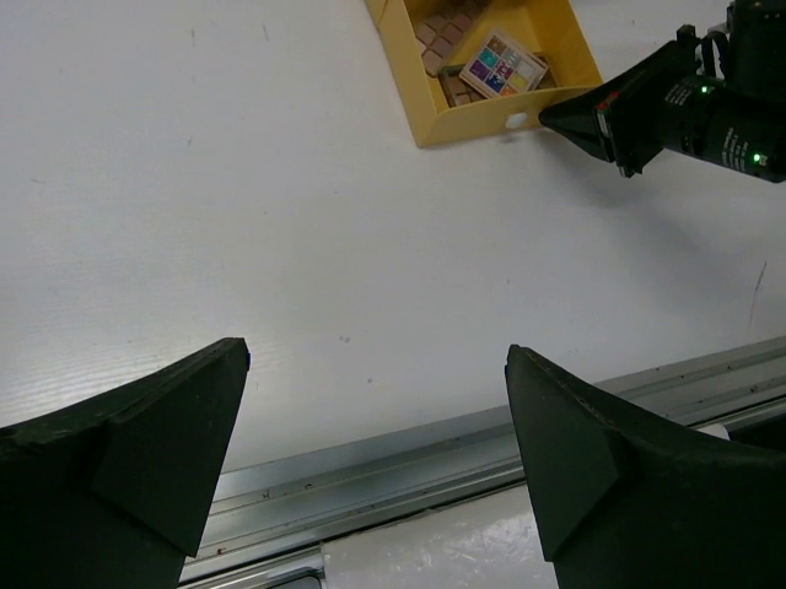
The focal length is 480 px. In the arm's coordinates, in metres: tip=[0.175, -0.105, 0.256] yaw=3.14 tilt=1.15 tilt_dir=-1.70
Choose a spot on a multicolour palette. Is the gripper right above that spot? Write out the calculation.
Multicolour palette: at (504, 70)
Spot straight below the gripper: (302, 394)
Offset right in the image ≈ 0.177 m
Offset up in the image ≈ 0.318 m
Image right, in the arm's axes = (cos(yaw), sin(yaw)) = (cos(3.14), sin(3.14)) = (-1.000, 0.002)
Image up, in the arm's axes = (-sin(yaw), cos(yaw)) = (-0.002, -1.000)
Move = offset right * image right + offset up * image up = 0.177 * (-1.000, 0.002) + 0.318 * (-0.002, -1.000) = (-0.178, -0.318) m
Target = tip + move = (0.175, -0.105) + (-0.178, -0.318) = (-0.003, -0.423) m
Length of the move = sqrt((-0.178)^2 + (-0.318)^2) = 0.364 m
Lined up (within 0.02 m)? 0.364 >= 0.02, so no
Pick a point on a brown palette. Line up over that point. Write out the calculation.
Brown palette: at (440, 33)
Spot straight below the gripper: (302, 394)
Offset right in the image ≈ 0.117 m
Offset up in the image ≈ 0.361 m
Image right, in the arm's axes = (cos(yaw), sin(yaw)) = (cos(3.14), sin(3.14)) = (-1.000, 0.002)
Image up, in the arm's axes = (-sin(yaw), cos(yaw)) = (-0.002, -1.000)
Move = offset right * image right + offset up * image up = 0.117 * (-1.000, 0.002) + 0.361 * (-0.002, -1.000) = (-0.118, -0.361) m
Target = tip + move = (0.175, -0.105) + (-0.118, -0.361) = (0.057, -0.466) m
Length of the move = sqrt((-0.118)^2 + (-0.361)^2) = 0.380 m
Lined up before moving (within 0.02 m)? 0.380 >= 0.02, so no
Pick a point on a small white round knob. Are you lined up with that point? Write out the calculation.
Small white round knob: at (517, 119)
Spot straight below the gripper: (302, 394)
Offset right in the image ≈ 0.182 m
Offset up in the image ≈ 0.255 m
Image right, in the arm's axes = (cos(yaw), sin(yaw)) = (cos(3.14), sin(3.14)) = (-1.000, 0.002)
Image up, in the arm's axes = (-sin(yaw), cos(yaw)) = (-0.002, -1.000)
Move = offset right * image right + offset up * image up = 0.182 * (-1.000, 0.002) + 0.255 * (-0.002, -1.000) = (-0.183, -0.255) m
Target = tip + move = (0.175, -0.105) + (-0.183, -0.255) = (-0.008, -0.360) m
Length of the move = sqrt((-0.183)^2 + (-0.255)^2) = 0.314 m
Lined up (within 0.02 m)? 0.314 >= 0.02, so no
